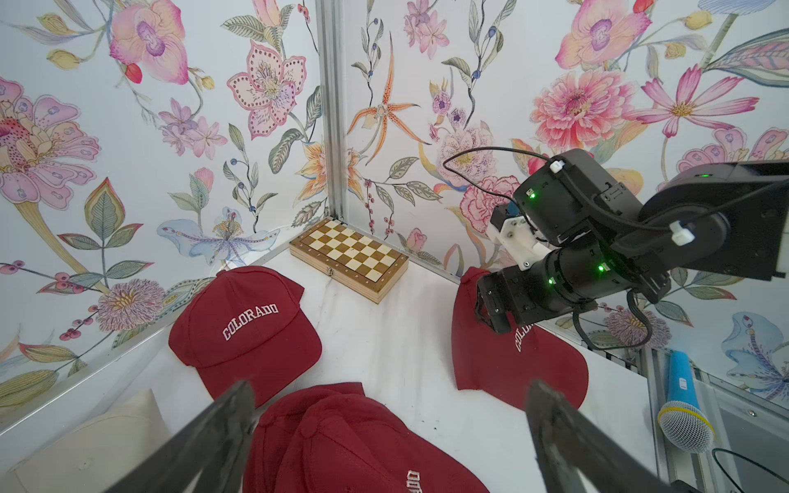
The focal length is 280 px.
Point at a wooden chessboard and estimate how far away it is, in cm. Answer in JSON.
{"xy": [335, 249], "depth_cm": 60.0}
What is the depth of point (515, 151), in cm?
48.2
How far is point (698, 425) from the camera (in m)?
0.359
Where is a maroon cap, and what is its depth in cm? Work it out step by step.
Position in the image: (242, 334)
Endpoints: (208, 285), (291, 381)
Apparent span = sqrt((291 - 208)^2 + (381 - 285)^2) = 127 px
Actual span: about 19.4 cm
Depth = focal length * actual span / apparent span = 280 * 19.4 / 127 = 42.8 cm
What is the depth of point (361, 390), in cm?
39.0
